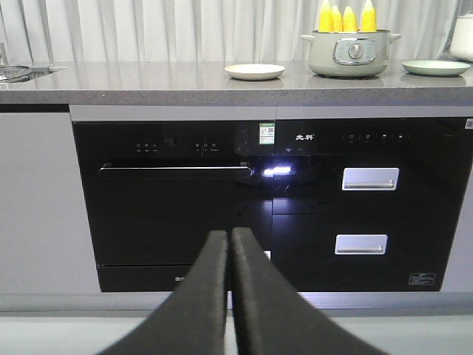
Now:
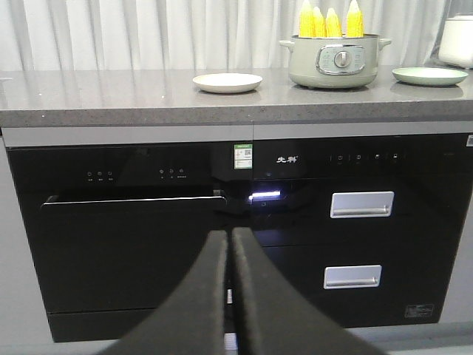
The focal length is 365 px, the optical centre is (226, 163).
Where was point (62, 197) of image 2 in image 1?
[115, 164]
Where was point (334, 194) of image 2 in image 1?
[345, 169]
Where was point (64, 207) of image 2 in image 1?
[117, 173]
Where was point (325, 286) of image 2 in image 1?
[336, 252]
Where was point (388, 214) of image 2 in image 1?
[394, 188]
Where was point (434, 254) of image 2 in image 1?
[435, 226]
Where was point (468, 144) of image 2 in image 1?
[466, 127]
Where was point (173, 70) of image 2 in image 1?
[205, 62]
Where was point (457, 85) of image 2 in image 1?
[460, 75]
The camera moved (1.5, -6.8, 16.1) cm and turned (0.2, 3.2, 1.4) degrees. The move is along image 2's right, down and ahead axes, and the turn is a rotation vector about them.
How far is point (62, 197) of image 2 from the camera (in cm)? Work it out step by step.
Same point in image 1: (115, 164)
Lens distortion: small
Corrected for the turn = (115, 164) rotated by (-0.2, -3.2, -1.4) degrees = (92, 168)
Parallax in x = 92 - 62 = 30 px
Pixels from centre = 92 - 226 = -134 px
Depth = (focal length × move right - pixels from centre × move ahead) / parallax = (365 × 1.5 - (-134) × 16.1) / 30 = (547.5 - (-2157.4)) / 30 = 2704.9 / 30 = 90.2 cm
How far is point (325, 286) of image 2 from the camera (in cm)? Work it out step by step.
Same point in image 1: (336, 252)
Lens distortion: small
Corrected for the turn = (336, 252) rotated by (-0.2, -3.2, -1.4) degrees = (316, 250)
Parallax in y = 250 - 286 = -36 px
Pixels from centre = 250 - 163 = 87 px
Depth = (focal length × move down - pixels from centre × move ahead) / parallax = (365 × (-6.8) - 87 × 16.1) / (-36) = (-2482 - 1400.7) / (-36) = -3882.7 / (-36) = 107.9 cm
